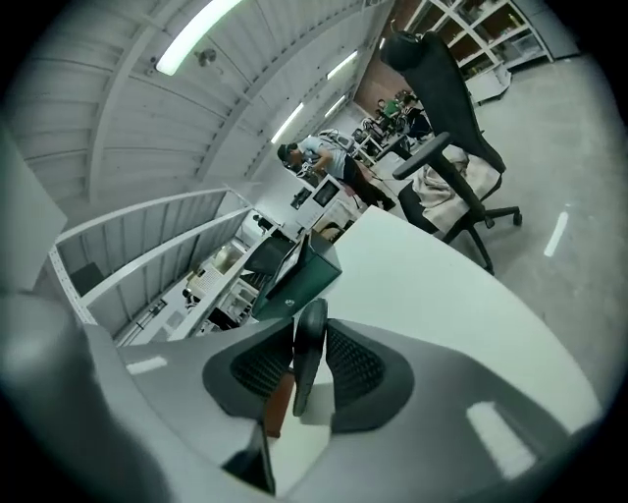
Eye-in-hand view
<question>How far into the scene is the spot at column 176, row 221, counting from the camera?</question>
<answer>About 120.7 cm.</answer>
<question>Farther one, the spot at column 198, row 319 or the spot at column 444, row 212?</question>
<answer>The spot at column 198, row 319.</answer>
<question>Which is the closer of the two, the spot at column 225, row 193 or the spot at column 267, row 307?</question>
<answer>The spot at column 267, row 307.</answer>
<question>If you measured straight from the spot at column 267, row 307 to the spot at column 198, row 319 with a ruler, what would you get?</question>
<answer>About 61.0 cm.</answer>
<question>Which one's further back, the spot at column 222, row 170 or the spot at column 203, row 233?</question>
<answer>The spot at column 222, row 170.</answer>
